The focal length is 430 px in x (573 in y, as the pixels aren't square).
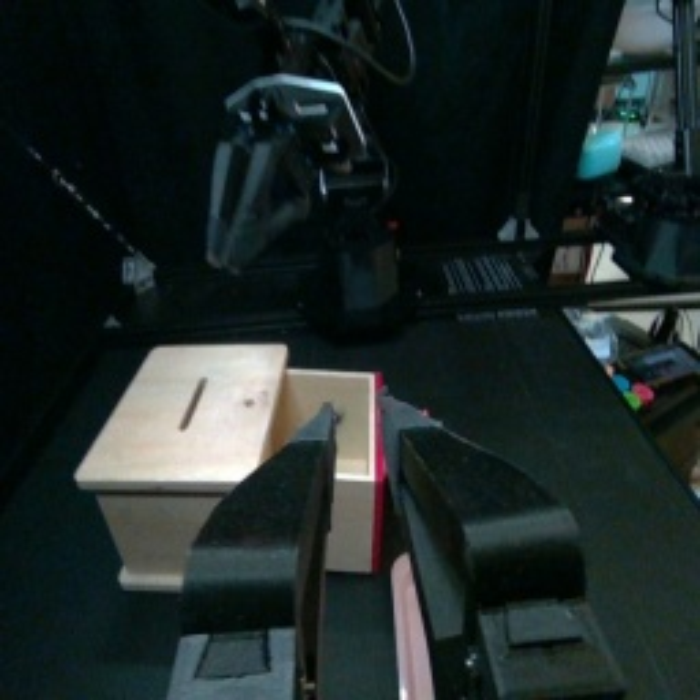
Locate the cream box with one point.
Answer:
[206,438]

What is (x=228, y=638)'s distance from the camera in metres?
0.069

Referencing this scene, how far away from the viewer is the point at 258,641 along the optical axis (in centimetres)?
6.9

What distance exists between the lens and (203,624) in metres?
0.069

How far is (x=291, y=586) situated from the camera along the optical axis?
69mm

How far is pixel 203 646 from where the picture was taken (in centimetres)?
6.9

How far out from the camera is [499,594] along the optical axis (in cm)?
7.1

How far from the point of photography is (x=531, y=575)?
0.233 feet

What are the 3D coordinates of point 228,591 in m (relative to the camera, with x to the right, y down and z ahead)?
(-0.020, 0.029, 0.069)

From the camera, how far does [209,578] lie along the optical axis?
0.070m
